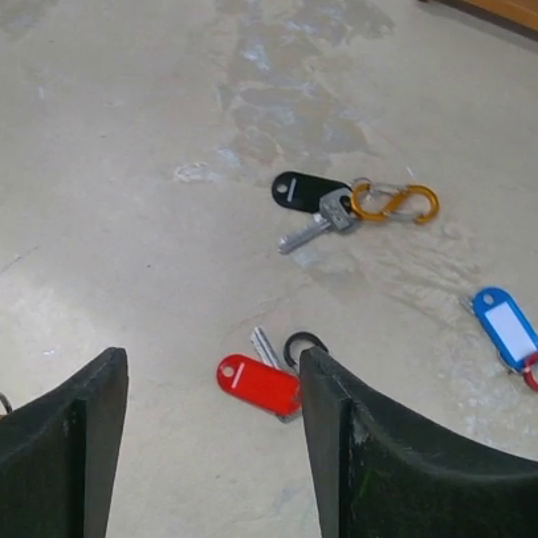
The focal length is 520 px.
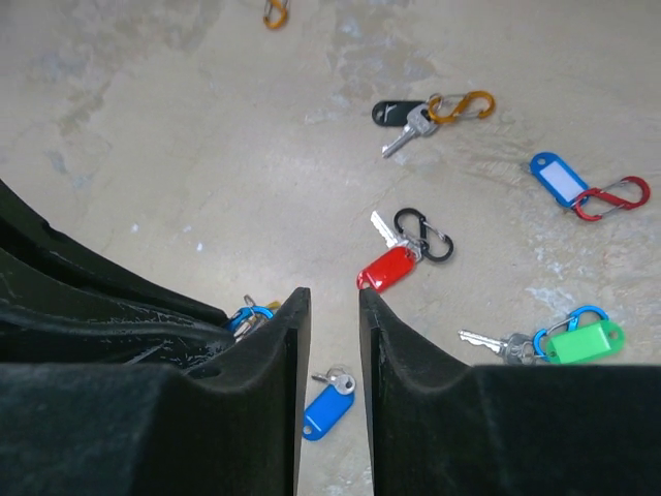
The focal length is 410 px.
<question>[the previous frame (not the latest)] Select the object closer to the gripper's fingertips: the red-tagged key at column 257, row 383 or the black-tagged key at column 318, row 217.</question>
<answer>red-tagged key</answer>
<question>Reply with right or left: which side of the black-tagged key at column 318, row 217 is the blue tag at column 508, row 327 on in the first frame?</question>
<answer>right</answer>
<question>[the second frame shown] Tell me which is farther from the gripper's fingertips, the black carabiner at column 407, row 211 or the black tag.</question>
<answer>black tag</answer>
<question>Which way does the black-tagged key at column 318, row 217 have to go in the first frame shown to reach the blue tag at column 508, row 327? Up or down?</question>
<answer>down</answer>
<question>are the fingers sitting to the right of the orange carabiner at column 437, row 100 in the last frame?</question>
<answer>nope</answer>
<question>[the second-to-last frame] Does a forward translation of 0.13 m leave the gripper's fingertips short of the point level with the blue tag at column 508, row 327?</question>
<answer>nope</answer>
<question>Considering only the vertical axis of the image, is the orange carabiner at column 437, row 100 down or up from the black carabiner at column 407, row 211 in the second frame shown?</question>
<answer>up</answer>
